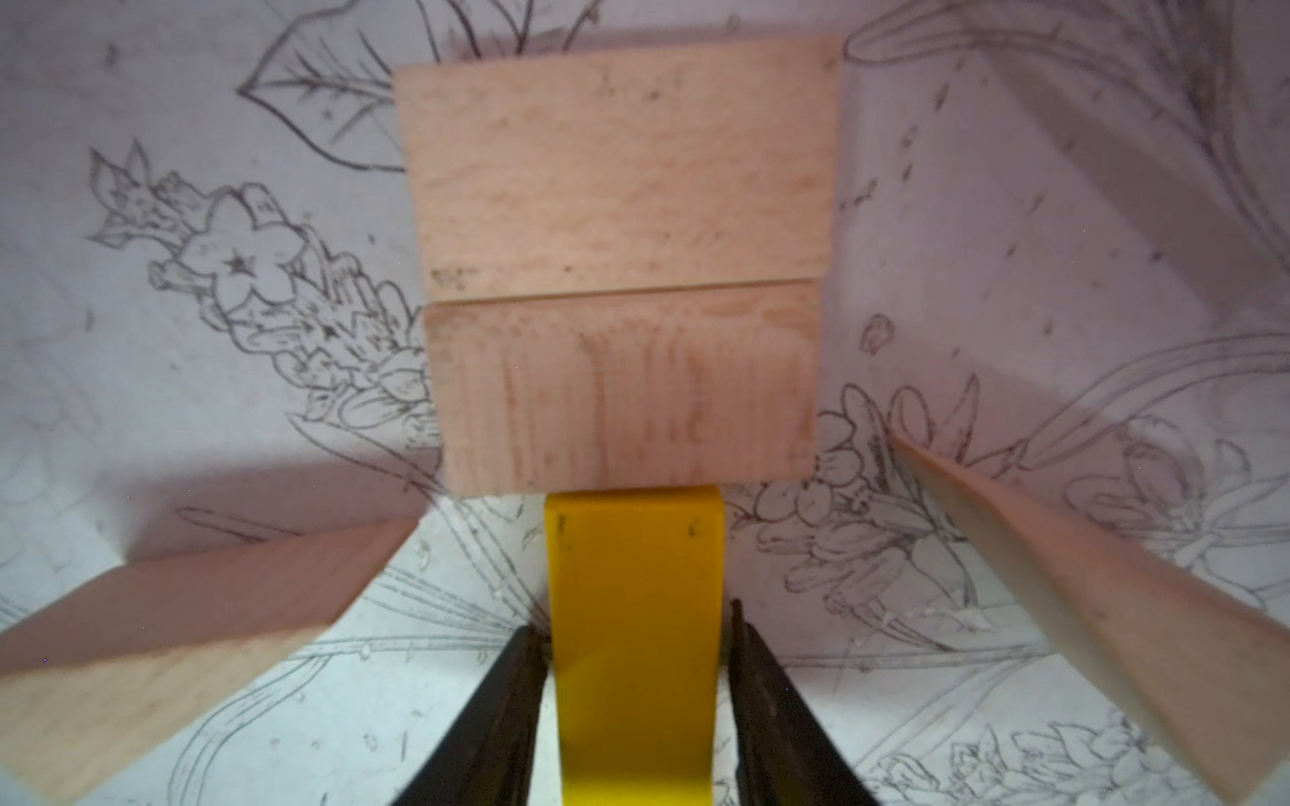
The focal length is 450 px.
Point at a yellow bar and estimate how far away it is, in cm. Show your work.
Position in the image: (631, 550)
Endpoints: (552, 646), (720, 646)
Span in pixels = 720 - 552 = 168 px
Physical span ≈ 3.0 cm
Distance = focal length × physical span / span in pixels = 450 × 3.0 / 168 = 8.0 cm
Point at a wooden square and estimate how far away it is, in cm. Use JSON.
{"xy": [622, 264], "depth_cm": 6.5}
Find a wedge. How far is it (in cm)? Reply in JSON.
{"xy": [181, 627], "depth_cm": 6.9}
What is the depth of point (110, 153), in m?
0.08
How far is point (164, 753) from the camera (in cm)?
10.7
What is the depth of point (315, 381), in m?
0.09
